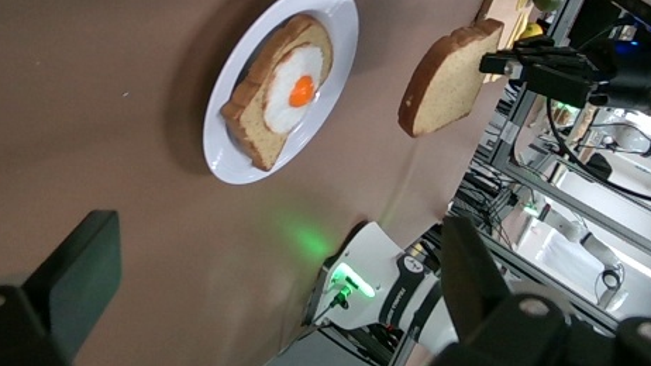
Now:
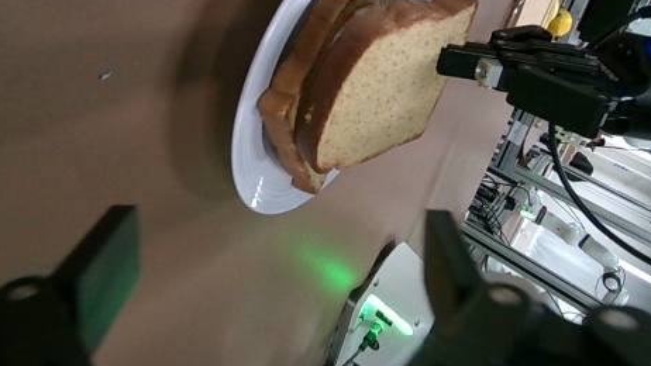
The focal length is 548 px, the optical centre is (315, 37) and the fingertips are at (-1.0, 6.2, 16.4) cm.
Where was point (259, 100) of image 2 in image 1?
[221, 109]
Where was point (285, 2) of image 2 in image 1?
[237, 47]
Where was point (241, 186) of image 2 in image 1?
[212, 164]
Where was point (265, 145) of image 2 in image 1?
[230, 138]
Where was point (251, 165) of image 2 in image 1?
[219, 150]
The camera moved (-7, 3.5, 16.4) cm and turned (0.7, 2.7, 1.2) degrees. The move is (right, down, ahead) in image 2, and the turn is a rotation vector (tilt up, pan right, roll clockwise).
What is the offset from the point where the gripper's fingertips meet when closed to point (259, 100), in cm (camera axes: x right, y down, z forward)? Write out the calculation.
Match in image 1: (221, 109)
Lens distortion: small
Corrected for the turn = (221, 109) rotated by (-0.7, -2.7, -1.2) degrees = (196, 119)
Shift in x = 196 - 259 = -63 px
Pixels from centre = 196 - 315 = -119 px
Depth = (focal length * move right - pixels from centre * move ahead) / shift = (548 * (-7) - (-119) * 16.4) / (-63) = (-3836 - (-1951.6)) / (-63) = -1884.4 / (-63) = 29.9 cm
Right of the camera = (x - centre x) * depth / focal length = (259 - 315) * 29.9 / 548 = -3.1 cm
Down from the camera = (y - centre y) * depth / focal length = (100 - 37) * 29.9 / 548 = 3.4 cm
From the fingertips = (right, down, depth) - fingertips = (-3.1, 3.4, 29.9) - (-1.0, 6.2, 16.4) = (-2.1, -2.8, 13.5) cm
Between the fingers? no
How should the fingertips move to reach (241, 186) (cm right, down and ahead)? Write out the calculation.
Match in image 1: (212, 164)
Lens distortion: small
Corrected for the turn = (212, 164) rotated by (-0.7, -2.7, -1.2) degrees = (187, 175)
Shift in x = 187 - 241 = -54 px
Pixels from centre = 187 - 315 = -128 px
Depth = (focal length * move right - pixels from centre * move ahead) / shift = (548 * (-7) - (-128) * 16.4) / (-54) = (-3836 - (-2099.2)) / (-54) = -1736.8 / (-54) = 32.2 cm
Right of the camera = (x - centre x) * depth / focal length = (241 - 315) * 32.2 / 548 = -4.3 cm
Down from the camera = (y - centre y) * depth / focal length = (186 - 37) * 32.2 / 548 = 8.8 cm
From the fingertips = (right, down, depth) - fingertips = (-4.3, 8.8, 32.2) - (-1.0, 6.2, 16.4) = (-3.3, 2.6, 15.8) cm
Between the fingers? no
